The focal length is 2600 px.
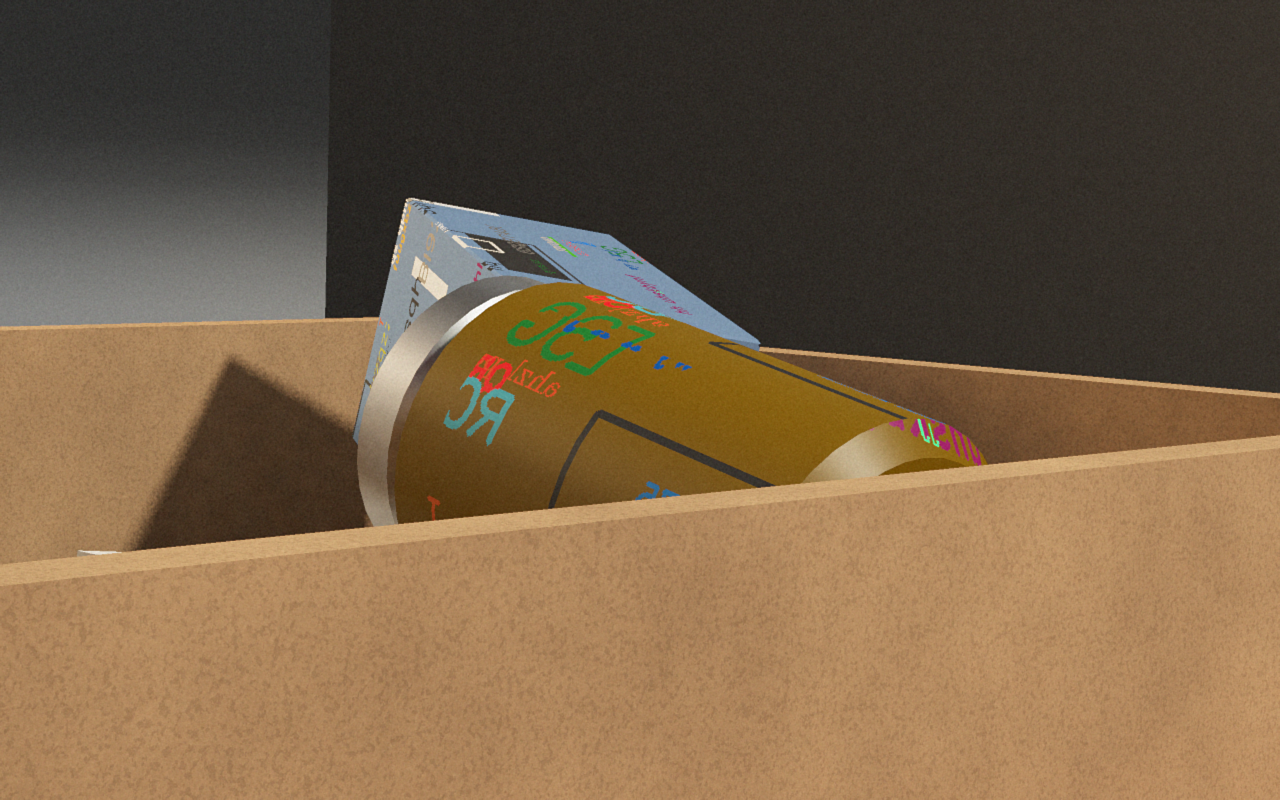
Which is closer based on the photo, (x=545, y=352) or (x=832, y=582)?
(x=832, y=582)

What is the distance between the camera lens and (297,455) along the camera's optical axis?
831 millimetres

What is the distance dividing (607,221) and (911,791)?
4.968 m

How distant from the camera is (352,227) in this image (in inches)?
236.54

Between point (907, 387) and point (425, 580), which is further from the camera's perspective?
point (907, 387)

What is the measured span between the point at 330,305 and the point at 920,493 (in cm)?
570.5

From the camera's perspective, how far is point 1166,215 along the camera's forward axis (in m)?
4.388

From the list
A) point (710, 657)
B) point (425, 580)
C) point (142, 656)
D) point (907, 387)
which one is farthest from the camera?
point (907, 387)

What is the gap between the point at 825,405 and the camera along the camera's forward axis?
1.648 feet

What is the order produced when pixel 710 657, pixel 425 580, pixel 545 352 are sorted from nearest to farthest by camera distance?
pixel 425 580 → pixel 710 657 → pixel 545 352

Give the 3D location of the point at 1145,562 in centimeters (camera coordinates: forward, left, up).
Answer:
(48.4, -9.4, -3.0)

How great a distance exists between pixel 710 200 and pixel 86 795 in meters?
4.875

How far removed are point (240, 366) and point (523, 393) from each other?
295 mm

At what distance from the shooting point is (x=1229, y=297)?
4304 mm

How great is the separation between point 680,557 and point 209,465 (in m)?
0.438

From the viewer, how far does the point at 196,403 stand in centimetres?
80.0

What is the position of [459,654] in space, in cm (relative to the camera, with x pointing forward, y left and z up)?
(35.9, 2.5, -3.5)

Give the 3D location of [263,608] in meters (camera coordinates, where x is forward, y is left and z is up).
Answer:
(0.333, 0.048, -0.027)

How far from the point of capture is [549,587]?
0.371 m

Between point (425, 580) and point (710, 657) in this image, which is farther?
point (710, 657)

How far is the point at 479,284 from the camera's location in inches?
22.71

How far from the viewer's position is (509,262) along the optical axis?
691 millimetres

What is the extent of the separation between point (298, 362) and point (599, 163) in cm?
459.3
